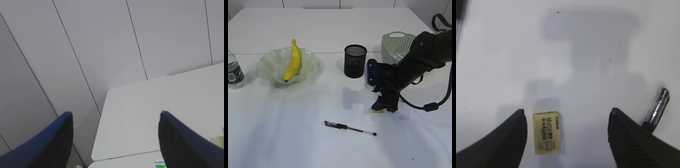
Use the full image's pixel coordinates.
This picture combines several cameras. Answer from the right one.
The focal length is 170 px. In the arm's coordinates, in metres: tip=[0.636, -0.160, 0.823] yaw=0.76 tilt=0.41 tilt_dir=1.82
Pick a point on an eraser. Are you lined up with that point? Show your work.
Eraser: at (547, 132)
Where the gripper would land: (557, 102)
Offset right in the picture: about -0.011 m
Offset up in the picture: about -0.021 m
Picture right, in the arm's axes = (cos(yaw), sin(yaw)) = (cos(0.76), sin(0.76)) = (0.725, 0.689)
Picture up, in the arm's axes = (-sin(yaw), cos(yaw)) = (-0.689, 0.725)
Move = offset right * picture right + offset up * picture up = -0.011 * (0.725, 0.689) + (-0.021) * (-0.689, 0.725) = (0.006, -0.023) m
New position = tip + move = (0.636, -0.160) + (0.006, -0.023) = (0.642, -0.183) m
Length of the move = sqrt(0.006^2 + (-0.023)^2) = 0.024 m
Lined up (within 0.02 m)? 0.024 >= 0.02, so no
